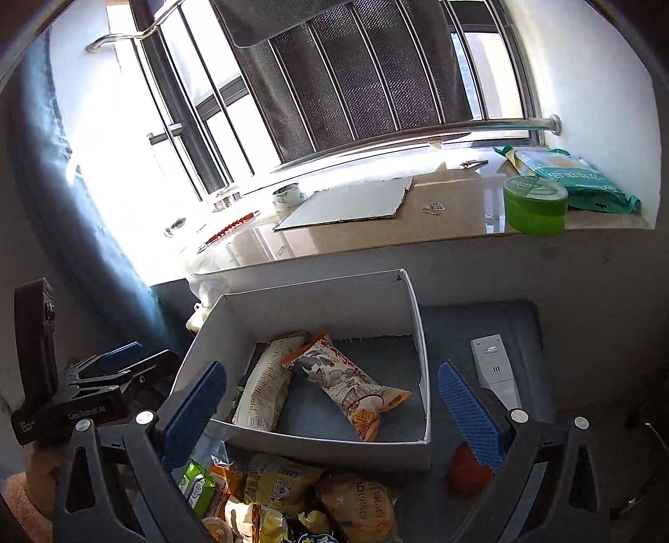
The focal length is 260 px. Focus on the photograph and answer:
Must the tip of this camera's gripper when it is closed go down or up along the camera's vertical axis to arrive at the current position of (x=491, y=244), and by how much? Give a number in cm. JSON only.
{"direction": "up", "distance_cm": 9.5}

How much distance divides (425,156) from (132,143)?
0.917 m

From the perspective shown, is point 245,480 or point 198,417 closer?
point 198,417

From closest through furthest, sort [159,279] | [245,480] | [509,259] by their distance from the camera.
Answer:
[245,480], [509,259], [159,279]

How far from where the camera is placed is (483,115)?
47.8 cm

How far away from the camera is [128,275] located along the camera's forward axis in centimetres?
51.0

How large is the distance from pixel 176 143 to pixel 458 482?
3.817 ft

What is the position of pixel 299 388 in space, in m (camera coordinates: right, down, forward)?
(-0.043, 0.142, 0.345)

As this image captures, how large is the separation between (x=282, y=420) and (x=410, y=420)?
0.550 ft

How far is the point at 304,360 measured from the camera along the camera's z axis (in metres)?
0.322

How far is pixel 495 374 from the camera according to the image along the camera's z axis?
0.241m

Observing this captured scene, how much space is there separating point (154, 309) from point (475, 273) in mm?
728

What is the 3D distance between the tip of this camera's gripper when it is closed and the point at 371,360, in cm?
23.3

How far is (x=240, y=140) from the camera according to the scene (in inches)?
28.15

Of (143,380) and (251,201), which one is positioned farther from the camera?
(251,201)

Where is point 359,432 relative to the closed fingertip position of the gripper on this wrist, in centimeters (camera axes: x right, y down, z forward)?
(3.2, 12.2, 12.1)

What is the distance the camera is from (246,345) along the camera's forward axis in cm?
42.0

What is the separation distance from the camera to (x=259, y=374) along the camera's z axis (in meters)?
0.330

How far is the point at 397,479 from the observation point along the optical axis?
20.9cm

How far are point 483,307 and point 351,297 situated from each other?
0.210 metres

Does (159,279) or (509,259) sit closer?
(509,259)

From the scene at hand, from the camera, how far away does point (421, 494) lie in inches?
7.34

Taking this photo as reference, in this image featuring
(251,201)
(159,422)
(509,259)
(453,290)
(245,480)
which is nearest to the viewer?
(159,422)

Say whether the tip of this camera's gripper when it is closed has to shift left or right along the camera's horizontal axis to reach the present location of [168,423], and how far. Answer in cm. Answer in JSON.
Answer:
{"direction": "left", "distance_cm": 5.2}

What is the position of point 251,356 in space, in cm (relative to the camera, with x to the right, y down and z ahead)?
(-13.6, 11.8, 42.2)

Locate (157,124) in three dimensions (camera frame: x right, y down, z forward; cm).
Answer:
(-64.0, -60.9, 64.6)

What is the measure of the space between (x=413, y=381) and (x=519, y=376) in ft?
0.466
